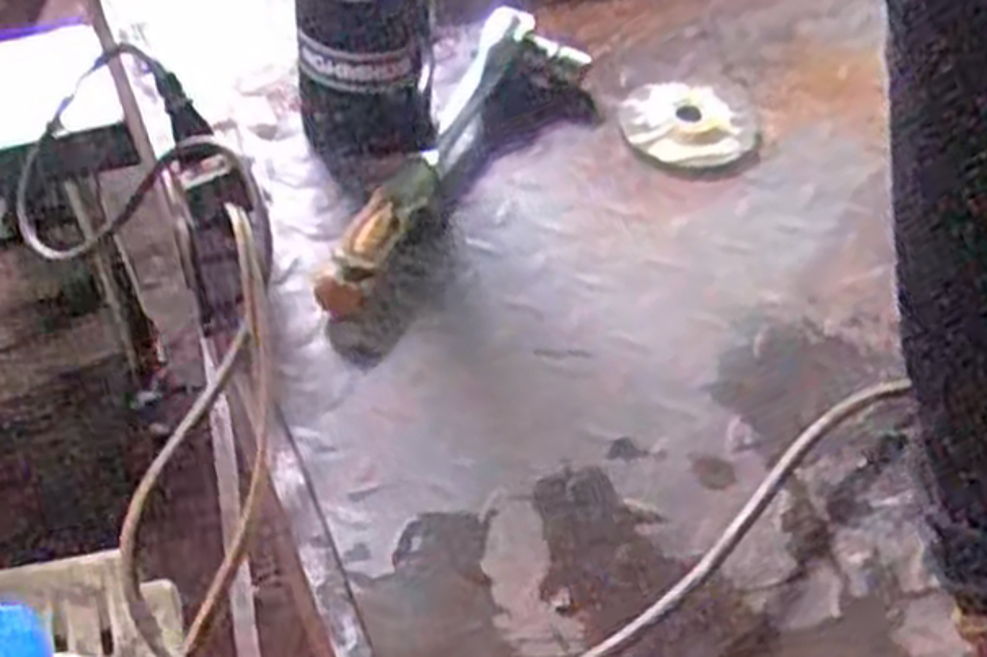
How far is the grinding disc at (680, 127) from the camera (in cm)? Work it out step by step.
Edge pixels: (619, 125), (757, 126)
True size ≈ 8.2 cm
Size in pixels = √((757 - 619)² + (126 - 125)²) = 138 px
Focal length ≈ 1250 px
Distance = focal length × true size / size in pixels = 1250 × 8.2 / 138 = 74.3 cm
